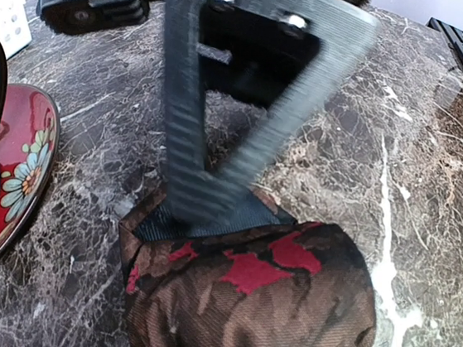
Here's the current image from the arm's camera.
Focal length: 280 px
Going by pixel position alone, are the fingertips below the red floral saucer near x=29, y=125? Yes.
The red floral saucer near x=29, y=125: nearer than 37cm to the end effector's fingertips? Yes
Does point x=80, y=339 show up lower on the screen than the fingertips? Yes.
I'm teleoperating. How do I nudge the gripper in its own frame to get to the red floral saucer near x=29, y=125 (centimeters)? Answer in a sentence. Shift 15.1cm left, 4.4cm up and 7.6cm forward.
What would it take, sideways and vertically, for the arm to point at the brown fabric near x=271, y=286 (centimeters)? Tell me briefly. 0.1cm right and 4.4cm up, roughly.
